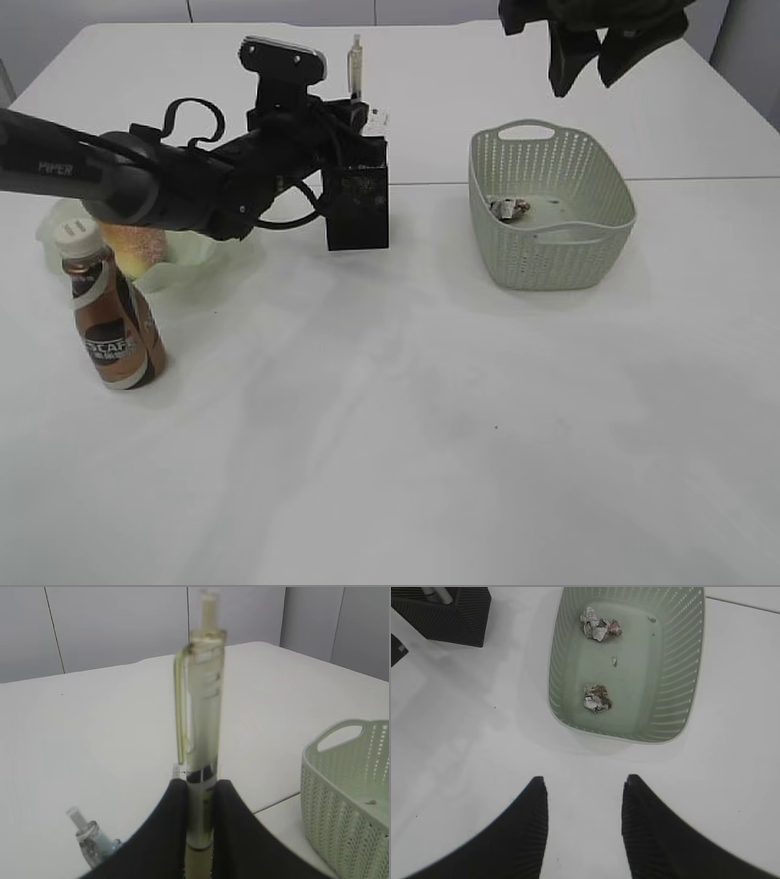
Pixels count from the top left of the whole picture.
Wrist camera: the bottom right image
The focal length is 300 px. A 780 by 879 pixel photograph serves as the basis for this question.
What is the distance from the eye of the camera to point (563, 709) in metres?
0.385

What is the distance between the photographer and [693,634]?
341mm

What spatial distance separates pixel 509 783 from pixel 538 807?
29.1 cm

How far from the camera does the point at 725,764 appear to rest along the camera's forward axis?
1.314ft

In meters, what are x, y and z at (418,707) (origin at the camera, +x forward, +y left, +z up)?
(0.372, 0.208, 0.017)

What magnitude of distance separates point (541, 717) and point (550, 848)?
162 mm

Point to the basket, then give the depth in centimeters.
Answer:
(683, 678), 34.7 centimeters

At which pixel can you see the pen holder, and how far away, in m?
[452, 614], 0.301 m

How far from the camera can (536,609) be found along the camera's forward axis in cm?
40.4

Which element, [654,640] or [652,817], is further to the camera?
[654,640]

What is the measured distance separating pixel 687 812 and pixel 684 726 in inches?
5.63

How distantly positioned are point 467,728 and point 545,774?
4.43 inches

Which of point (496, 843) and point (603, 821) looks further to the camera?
point (603, 821)

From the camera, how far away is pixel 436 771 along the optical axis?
364 millimetres

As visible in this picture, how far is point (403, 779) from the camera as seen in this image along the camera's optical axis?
14.15 inches

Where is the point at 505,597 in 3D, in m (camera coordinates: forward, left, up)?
(0.402, 0.109, 0.165)

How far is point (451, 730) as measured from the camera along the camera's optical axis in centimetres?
37.2

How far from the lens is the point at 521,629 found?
39.8cm

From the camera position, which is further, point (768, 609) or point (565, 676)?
point (768, 609)
